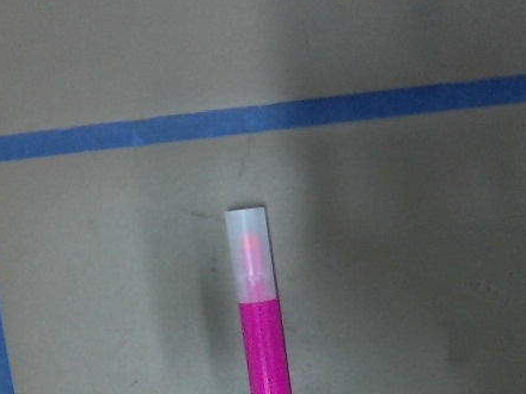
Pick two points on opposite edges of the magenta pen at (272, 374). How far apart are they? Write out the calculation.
True size ≈ 1.6 cm
Opposite edges: (247, 378), (289, 372)
Apparent size = √((289 - 247)² + (378 - 372)²) = 42 px
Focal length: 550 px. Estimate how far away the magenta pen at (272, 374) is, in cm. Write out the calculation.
Distance from the camera = focal length · true size / apparent size = 550 · 1.6 / 42 = 21.0 cm
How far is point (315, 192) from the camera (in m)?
0.201
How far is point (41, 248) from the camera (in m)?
0.212
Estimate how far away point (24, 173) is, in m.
0.208
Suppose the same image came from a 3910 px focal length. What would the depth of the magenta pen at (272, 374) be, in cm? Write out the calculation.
Distance from the camera = focal length · true size / apparent size = 3910 · 1.6 / 42 = 149.0 cm
